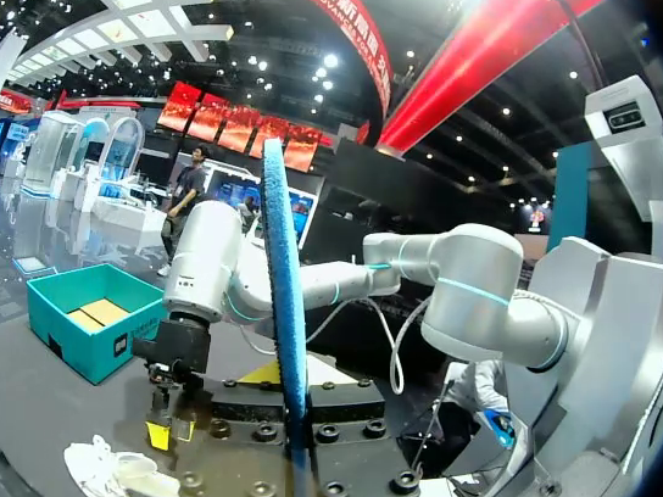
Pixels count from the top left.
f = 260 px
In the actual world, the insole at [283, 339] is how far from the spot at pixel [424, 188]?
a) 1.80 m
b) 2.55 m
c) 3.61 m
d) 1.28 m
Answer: b)
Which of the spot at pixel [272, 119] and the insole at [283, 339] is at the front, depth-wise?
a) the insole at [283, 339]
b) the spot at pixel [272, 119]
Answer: a)
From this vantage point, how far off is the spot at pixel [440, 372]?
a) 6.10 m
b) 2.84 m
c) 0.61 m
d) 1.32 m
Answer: b)
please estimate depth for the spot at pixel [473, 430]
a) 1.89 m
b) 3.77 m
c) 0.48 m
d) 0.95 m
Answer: d)
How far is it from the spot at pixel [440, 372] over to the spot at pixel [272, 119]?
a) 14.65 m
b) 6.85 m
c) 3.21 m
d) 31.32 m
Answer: b)
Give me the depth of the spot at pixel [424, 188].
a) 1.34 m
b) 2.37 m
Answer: b)
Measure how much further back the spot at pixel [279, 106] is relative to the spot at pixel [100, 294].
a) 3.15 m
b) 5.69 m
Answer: b)
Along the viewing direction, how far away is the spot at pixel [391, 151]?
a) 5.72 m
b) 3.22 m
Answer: a)
